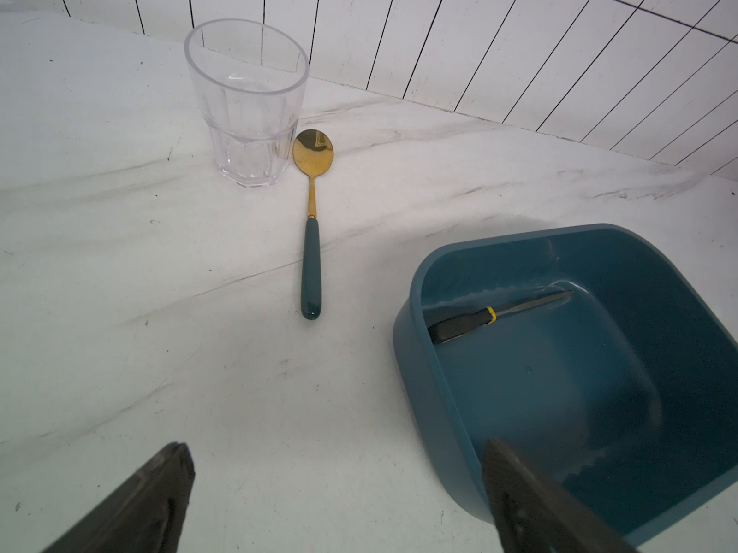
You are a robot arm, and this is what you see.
Measured left/right from the fingertips, the spoon sits 0.012 m left.
To be in line with the teal handle located at (311, 269), the fingertips should slide 0.012 m left.
Judging by the wrist camera, the tool tip reaches alignment with the spoon by moving up.
